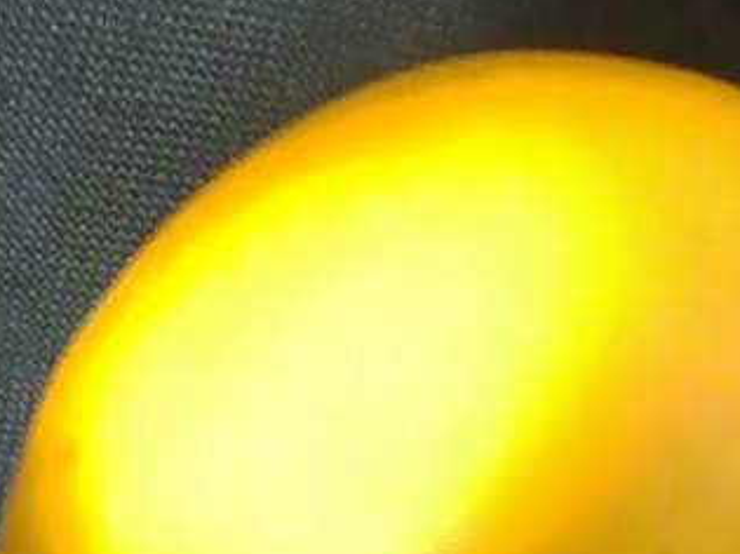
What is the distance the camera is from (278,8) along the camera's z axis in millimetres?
197

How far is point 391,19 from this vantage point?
20.0cm

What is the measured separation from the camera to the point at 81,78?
0.197 metres

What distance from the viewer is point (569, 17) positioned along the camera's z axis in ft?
0.664

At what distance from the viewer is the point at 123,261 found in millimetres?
207

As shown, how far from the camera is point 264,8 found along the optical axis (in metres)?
0.197

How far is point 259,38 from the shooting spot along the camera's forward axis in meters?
0.198

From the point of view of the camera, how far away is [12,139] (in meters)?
0.199

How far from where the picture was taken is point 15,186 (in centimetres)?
20.2

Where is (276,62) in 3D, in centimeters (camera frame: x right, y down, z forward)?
(-1.3, -3.0, 20.0)
